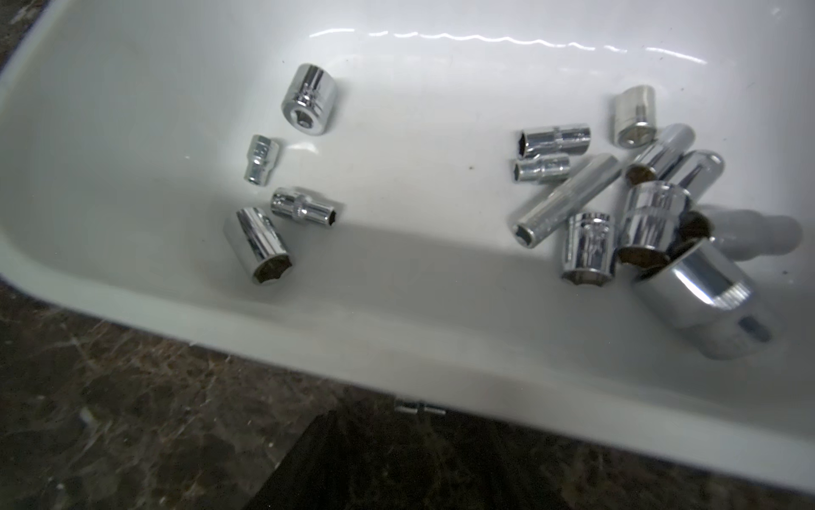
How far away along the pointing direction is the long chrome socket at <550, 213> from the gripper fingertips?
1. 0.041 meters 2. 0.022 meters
1
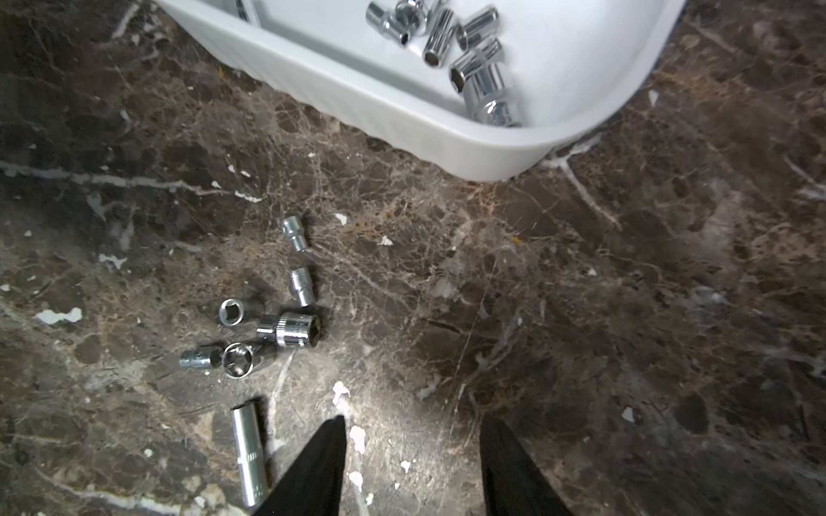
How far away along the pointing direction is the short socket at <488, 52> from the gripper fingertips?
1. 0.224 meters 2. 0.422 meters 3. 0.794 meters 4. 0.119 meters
4
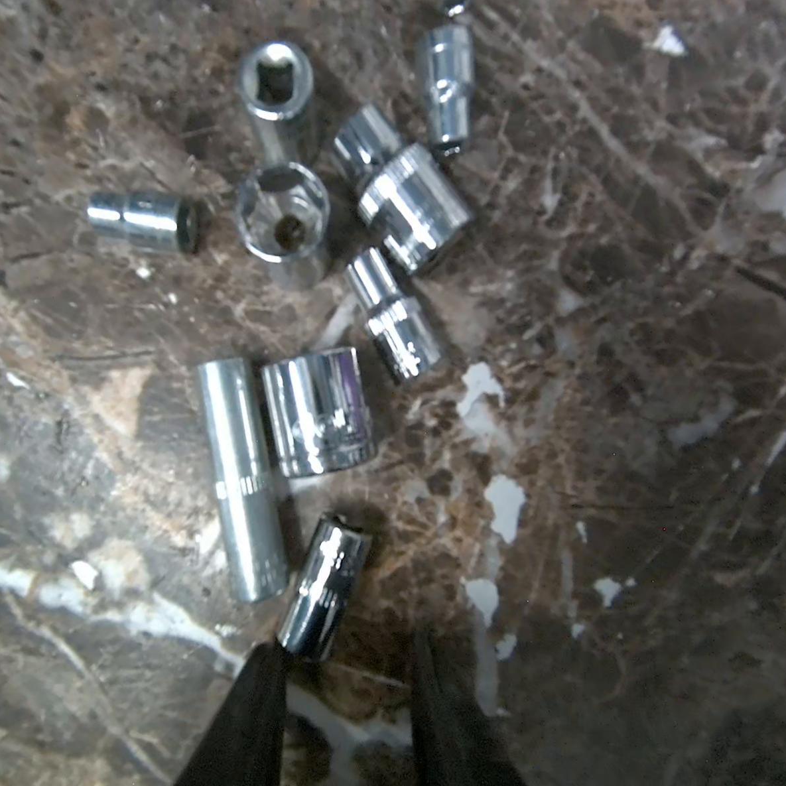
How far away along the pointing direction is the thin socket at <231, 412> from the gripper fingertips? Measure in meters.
0.014 meters
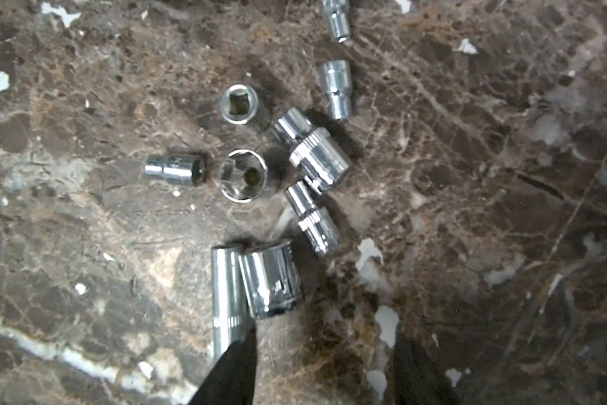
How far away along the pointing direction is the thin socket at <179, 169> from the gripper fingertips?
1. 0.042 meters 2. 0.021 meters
1
